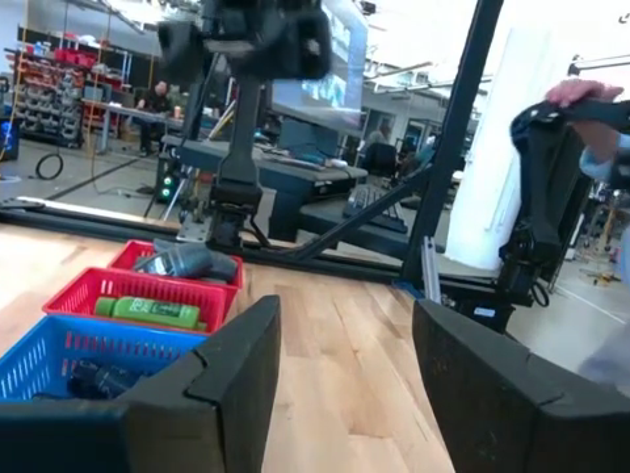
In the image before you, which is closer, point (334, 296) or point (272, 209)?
point (334, 296)

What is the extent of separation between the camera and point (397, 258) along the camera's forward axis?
0.951 metres

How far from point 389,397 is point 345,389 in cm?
5.0

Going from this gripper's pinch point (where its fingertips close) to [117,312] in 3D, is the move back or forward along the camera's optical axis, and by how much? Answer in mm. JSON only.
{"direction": "forward", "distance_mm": 306}

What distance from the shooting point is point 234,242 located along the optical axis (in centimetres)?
78.4

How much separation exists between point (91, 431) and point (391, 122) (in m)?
3.836

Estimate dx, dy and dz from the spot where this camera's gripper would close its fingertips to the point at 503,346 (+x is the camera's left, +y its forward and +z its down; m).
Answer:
(-0.025, -0.033, -0.001)

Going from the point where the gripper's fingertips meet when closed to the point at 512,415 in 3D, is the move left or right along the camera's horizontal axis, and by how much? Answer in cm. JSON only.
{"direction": "right", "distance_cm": 2.1}

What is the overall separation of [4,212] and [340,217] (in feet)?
2.375

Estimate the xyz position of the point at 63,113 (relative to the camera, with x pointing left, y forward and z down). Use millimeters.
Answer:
(2404, 4016, -1174)

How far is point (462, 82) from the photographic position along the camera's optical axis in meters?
0.740

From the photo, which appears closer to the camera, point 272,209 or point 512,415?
point 512,415

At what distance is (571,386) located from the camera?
0.062m

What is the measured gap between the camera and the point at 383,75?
12.109 ft

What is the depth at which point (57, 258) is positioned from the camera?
2.023 feet

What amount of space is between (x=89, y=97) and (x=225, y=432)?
4.714 meters

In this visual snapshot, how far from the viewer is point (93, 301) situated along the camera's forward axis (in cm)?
44.5

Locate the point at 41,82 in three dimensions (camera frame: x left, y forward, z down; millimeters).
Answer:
(2559, 3920, -1442)

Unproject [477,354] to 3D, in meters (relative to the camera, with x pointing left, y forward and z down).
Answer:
(-0.028, 0.074, 0.021)

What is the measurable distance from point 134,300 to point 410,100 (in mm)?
3550

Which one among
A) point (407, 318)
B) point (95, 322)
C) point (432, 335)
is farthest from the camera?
point (407, 318)

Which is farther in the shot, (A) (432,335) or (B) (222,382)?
(A) (432,335)

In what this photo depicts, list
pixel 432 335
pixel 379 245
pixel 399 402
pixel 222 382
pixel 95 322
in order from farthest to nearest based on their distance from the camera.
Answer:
1. pixel 379 245
2. pixel 399 402
3. pixel 95 322
4. pixel 432 335
5. pixel 222 382

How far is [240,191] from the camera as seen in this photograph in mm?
730

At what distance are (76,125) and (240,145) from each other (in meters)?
4.105

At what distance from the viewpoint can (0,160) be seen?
3775 mm

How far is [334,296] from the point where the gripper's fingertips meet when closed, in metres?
0.618
